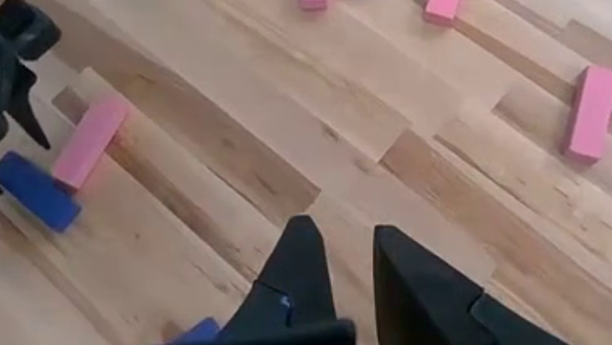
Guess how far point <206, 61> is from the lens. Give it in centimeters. Approximately 46.5 centimeters
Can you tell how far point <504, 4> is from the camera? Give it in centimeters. Approximately 45.4 centimeters
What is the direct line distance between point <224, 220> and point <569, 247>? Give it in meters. Approximately 0.258 meters
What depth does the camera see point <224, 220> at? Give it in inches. Approximately 16.7 inches
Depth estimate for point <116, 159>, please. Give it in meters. Approximately 0.447 meters
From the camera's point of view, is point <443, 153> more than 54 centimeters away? No
